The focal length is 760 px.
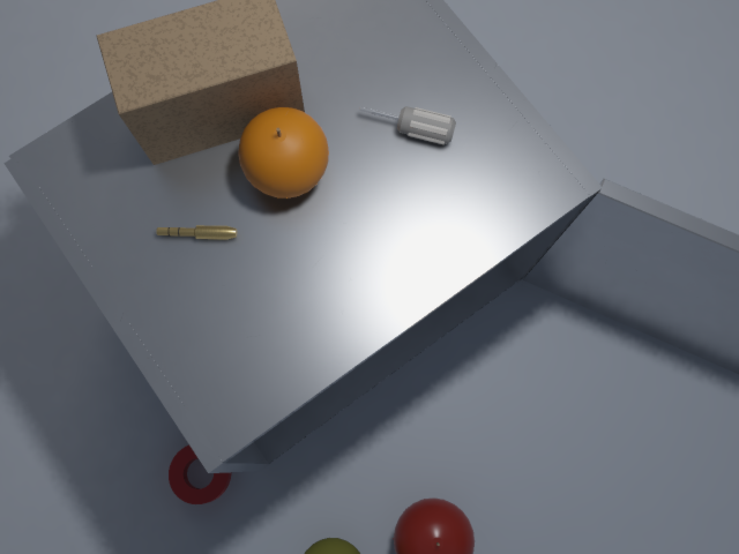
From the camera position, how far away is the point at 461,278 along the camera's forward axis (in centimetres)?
57.4

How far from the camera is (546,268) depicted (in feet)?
2.620

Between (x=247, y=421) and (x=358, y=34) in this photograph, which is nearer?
(x=247, y=421)

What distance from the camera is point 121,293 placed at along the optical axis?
1.867 feet

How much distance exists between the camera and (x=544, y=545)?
80.3 cm

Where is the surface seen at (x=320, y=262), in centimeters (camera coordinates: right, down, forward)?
(-3.7, -1.1, 57.6)

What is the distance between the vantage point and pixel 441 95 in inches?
24.05

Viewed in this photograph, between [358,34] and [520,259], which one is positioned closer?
[358,34]

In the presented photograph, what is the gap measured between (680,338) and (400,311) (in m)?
0.403

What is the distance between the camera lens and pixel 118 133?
0.600 m

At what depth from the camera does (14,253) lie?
0.873 meters

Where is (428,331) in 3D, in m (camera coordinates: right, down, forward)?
(0.066, 0.061, 0.844)

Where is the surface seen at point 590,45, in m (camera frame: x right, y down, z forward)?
(0.274, -0.287, 0.945)

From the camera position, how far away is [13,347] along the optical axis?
2.780 ft

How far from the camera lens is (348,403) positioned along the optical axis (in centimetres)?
82.4

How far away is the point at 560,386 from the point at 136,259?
1.606 ft

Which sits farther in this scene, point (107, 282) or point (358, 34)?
point (358, 34)

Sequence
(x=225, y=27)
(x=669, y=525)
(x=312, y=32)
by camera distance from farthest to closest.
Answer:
(x=669, y=525), (x=312, y=32), (x=225, y=27)

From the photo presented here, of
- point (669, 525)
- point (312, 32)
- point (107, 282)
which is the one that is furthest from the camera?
point (669, 525)

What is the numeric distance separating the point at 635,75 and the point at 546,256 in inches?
12.56

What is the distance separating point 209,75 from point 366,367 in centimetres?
41.1

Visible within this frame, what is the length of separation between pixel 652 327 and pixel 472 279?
1.125 feet

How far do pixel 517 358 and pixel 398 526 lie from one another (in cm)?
22.8
